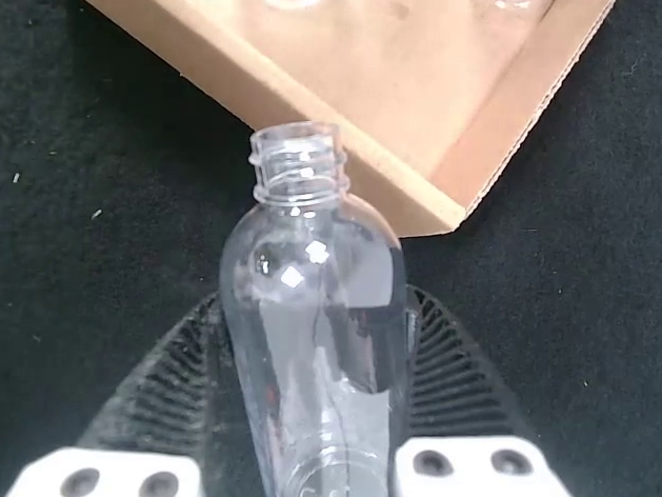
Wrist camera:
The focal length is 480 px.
If I'm looking through this camera, how far away is the point at (517, 279) in inches? Digits only.
7.9

the depth at the point at (429, 324) in inches? Digits only.
4.4

Tell me which of the point at (184, 415) and the point at (159, 48) sits nearer to the lens.
point at (184, 415)

Camera distance of the point at (37, 235) in inches? Digits only.
6.6

What's the range from the camera to the point at (139, 156) in inches? Digits only.
6.9

Measure the point at (573, 261) to the point at (184, 415), straight line. (Unit: inches) Digits only.
6.9

From the point at (37, 235), how far is the point at (429, 324) in inches? Digits only.
5.6

